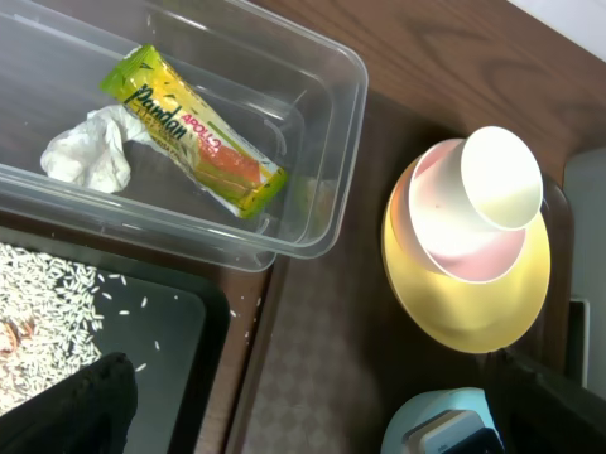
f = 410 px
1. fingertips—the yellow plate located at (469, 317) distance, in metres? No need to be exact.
0.32m
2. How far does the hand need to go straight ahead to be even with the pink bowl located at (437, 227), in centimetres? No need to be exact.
23cm
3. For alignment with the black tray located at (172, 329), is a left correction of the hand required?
yes
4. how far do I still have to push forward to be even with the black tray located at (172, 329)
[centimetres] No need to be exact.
15cm
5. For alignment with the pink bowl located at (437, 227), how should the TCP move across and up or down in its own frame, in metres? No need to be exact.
right by 0.11m, down by 0.07m
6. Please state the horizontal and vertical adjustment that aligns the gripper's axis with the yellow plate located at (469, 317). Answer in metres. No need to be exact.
right by 0.15m, down by 0.16m
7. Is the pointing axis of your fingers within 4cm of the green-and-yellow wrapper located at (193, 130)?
no
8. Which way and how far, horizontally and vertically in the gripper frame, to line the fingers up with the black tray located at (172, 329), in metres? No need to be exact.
left by 0.09m, down by 0.12m
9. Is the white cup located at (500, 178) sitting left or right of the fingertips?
right
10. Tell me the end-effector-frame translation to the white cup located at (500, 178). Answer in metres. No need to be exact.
right by 0.14m, down by 0.03m, forward by 0.22m
